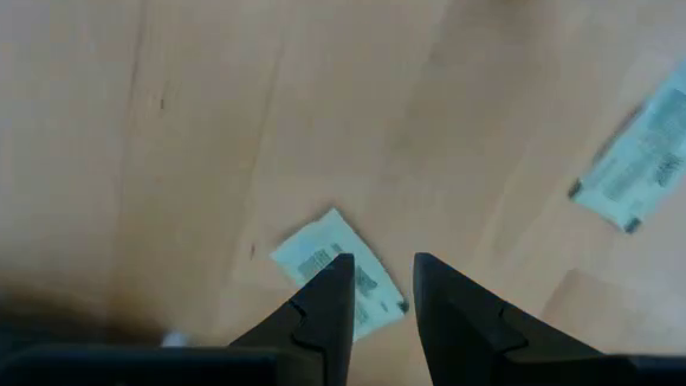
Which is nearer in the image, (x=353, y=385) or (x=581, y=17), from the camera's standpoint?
(x=581, y=17)

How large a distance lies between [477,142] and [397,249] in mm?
52

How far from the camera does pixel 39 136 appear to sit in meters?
0.134

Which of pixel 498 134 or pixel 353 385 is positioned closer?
pixel 498 134

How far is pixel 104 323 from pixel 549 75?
0.672 ft

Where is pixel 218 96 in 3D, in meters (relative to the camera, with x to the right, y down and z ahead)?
(-0.043, -0.033, 0.131)

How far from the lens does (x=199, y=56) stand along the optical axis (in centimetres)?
12.6

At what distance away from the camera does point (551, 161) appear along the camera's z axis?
0.476ft

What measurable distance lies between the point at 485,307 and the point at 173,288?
134 millimetres

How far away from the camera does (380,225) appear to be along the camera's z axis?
0.500ft

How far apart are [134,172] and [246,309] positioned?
73mm

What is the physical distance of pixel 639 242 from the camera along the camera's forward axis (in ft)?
0.526

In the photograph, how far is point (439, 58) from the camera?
0.130m

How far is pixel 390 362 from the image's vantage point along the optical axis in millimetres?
180

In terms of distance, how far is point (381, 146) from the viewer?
0.460ft

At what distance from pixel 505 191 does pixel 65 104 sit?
16.2cm

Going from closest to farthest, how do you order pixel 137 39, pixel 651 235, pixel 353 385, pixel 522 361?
pixel 522 361, pixel 137 39, pixel 651 235, pixel 353 385

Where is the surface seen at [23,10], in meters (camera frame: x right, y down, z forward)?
(-0.100, -0.057, 0.119)

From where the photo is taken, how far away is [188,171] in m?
0.141

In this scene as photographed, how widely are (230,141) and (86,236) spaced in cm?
7.2

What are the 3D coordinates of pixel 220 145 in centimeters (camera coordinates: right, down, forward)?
(-4.4, -1.7, 13.8)

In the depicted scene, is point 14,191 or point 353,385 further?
point 353,385

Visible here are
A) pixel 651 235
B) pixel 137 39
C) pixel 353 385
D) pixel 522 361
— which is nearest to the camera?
pixel 522 361
